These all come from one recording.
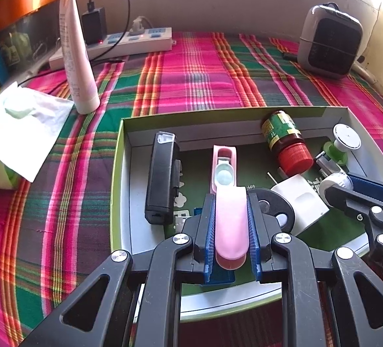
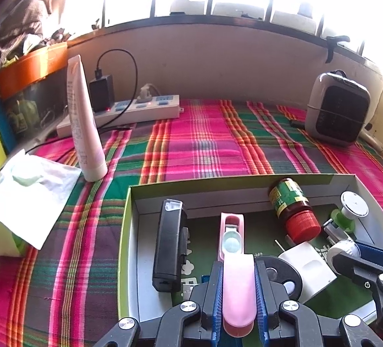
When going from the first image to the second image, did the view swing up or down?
Up.
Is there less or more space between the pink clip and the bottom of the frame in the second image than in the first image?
Less.
